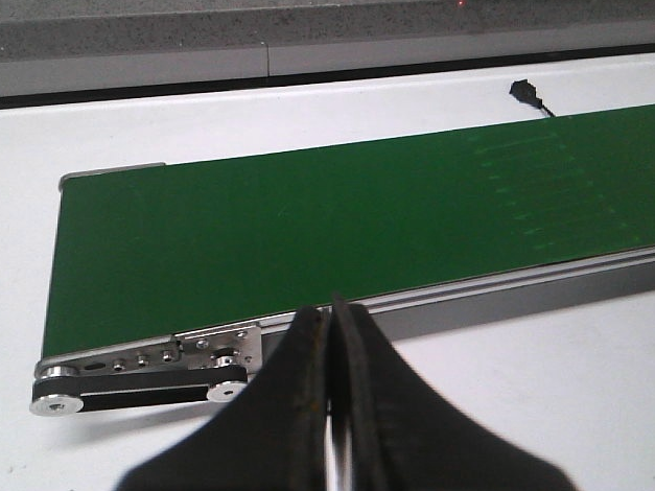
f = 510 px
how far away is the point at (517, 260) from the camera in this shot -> roughly 36.2 cm
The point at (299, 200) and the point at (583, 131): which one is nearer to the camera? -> the point at (299, 200)
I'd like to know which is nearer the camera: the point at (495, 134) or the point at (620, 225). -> the point at (620, 225)
